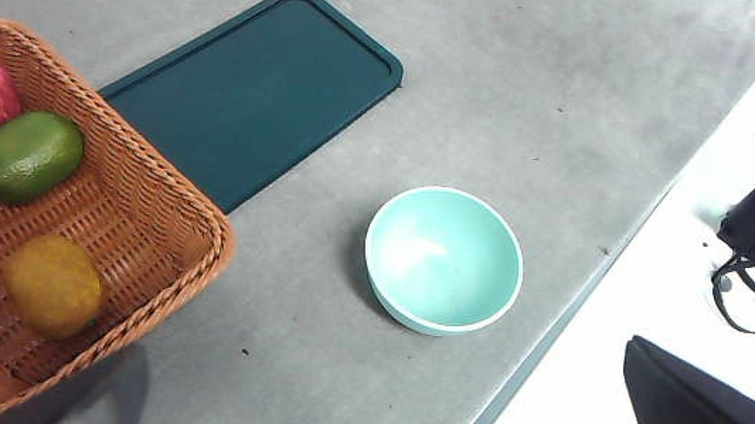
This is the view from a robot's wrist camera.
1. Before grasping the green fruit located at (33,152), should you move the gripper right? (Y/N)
N
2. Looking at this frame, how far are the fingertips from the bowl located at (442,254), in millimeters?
418 mm
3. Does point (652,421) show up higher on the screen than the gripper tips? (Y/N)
N
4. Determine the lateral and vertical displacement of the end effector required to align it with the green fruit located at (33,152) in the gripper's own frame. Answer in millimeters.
253 mm to the left; 56 mm down
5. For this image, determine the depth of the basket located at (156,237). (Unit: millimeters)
487 mm
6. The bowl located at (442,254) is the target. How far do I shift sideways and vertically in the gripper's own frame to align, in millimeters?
44 mm to the right; 158 mm down
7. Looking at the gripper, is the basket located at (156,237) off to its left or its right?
left
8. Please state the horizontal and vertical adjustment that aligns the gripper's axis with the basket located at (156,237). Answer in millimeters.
177 mm to the left; 124 mm down
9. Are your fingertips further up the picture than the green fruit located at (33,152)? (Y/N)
N
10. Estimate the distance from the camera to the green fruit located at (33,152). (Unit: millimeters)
458 mm
